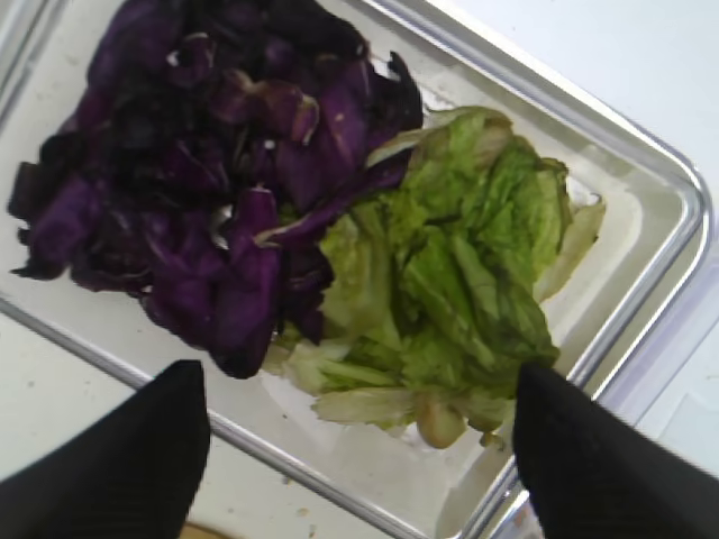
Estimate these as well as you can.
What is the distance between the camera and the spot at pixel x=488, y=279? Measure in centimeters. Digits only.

17.2

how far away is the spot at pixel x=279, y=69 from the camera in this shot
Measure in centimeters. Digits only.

18.1

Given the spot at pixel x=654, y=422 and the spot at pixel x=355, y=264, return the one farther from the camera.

spot at pixel x=654, y=422

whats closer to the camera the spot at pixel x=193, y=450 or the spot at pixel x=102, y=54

spot at pixel x=193, y=450

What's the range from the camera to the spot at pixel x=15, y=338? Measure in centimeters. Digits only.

22.0

